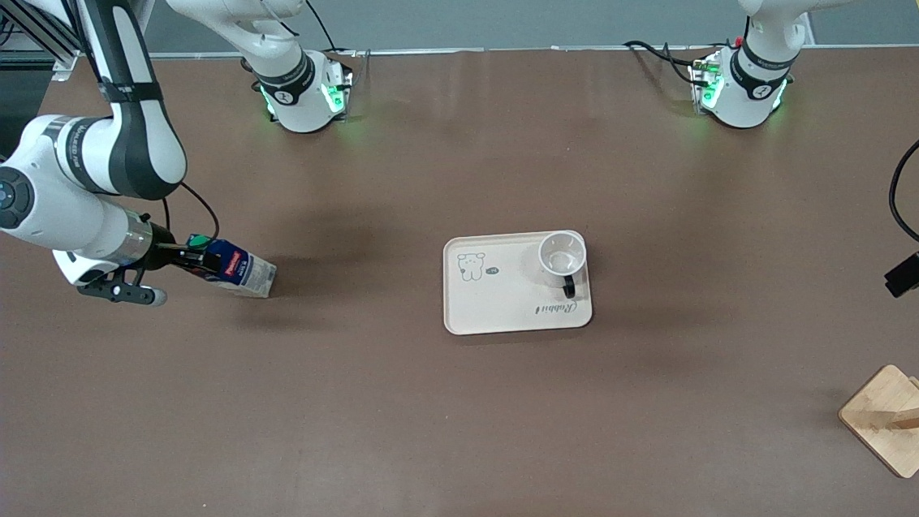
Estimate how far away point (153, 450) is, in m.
1.033
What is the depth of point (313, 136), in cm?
128.3
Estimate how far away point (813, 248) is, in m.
1.156
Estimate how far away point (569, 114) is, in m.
1.276
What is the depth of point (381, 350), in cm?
109.7
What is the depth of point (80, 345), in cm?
110.9
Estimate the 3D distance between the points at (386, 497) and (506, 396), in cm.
29.0
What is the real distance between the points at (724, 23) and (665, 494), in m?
2.240
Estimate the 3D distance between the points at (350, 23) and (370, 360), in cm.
195.7
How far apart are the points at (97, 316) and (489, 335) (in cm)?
83.3
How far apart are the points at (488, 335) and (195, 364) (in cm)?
60.2
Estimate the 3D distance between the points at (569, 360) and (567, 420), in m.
0.119
